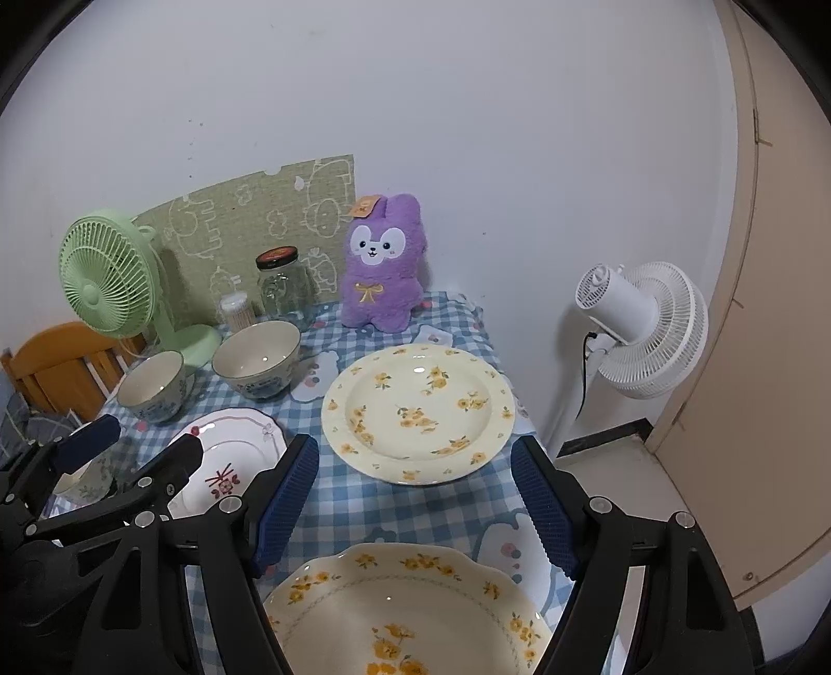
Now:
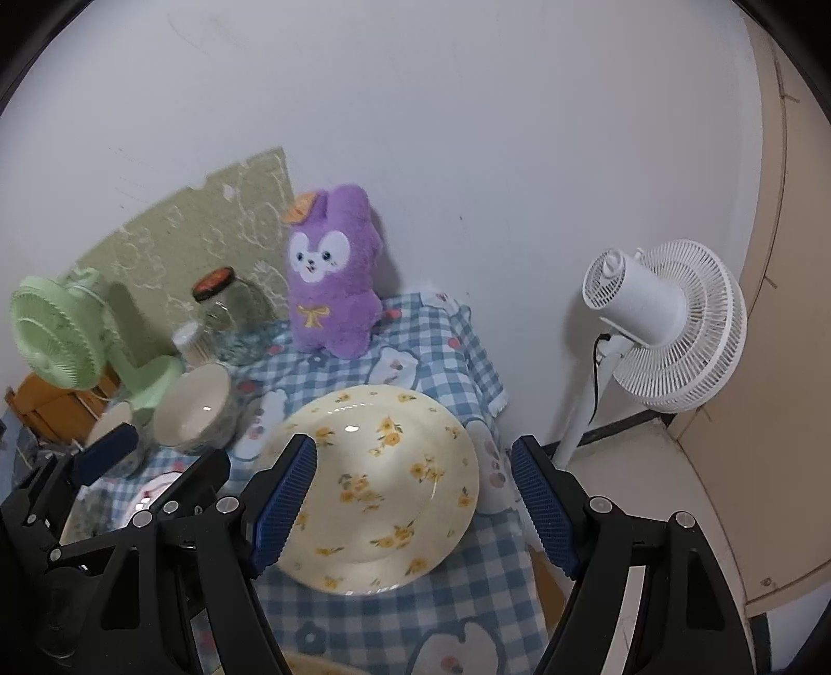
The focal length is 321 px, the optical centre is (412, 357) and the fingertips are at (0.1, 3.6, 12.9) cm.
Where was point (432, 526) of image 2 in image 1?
[485, 432]
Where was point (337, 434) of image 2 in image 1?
[394, 379]
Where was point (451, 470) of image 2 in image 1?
[492, 397]
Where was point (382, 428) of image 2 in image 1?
[431, 375]
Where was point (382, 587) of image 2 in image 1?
[453, 475]
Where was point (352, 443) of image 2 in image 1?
[406, 386]
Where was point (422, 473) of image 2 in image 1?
[467, 404]
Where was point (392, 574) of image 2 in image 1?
[460, 465]
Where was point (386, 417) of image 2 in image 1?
[434, 367]
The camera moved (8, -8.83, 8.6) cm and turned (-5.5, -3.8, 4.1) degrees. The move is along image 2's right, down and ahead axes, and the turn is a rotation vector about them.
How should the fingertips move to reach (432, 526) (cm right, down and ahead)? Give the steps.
In image 1: (485, 432)
Lens distortion: too large to triangulate
Depth ≈ 21.6 cm
Right of the camera ≈ 1.5 cm
Down from the camera ≈ 12.7 cm
From the fingertips = (right, down, depth) - fingertips = (1.5, 12.7, 21.6) - (0.1, 3.6, 12.9) = (1.4, 9.1, 8.7) cm
Between the fingers? no
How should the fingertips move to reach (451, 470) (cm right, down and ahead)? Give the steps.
In image 1: (492, 397)
Lens distortion: small
Without the rotation = (492, 397) rotated by (5.5, 3.8, -4.1) degrees = (516, 360)
Shift in y = 360 - 470 = -110 px
Pixels from centre = 360 - 357 = 3 px
Depth = (focal length · move down - pixels from centre · move ahead) / shift = (321 · (-8.83) - 3 · 8.6) / (-110) = (-2834.43 - 25.8) / (-110) = -2860.23 / (-110) = 26.0 cm
Right of the camera ≈ 3.2 cm
Down from the camera ≈ 9.6 cm
From the fingertips = (right, down, depth) - fingertips = (3.2, 9.6, 26.0) - (0.1, 3.6, 12.9) = (3.1, 6.0, 13.1) cm
Between the fingers? no
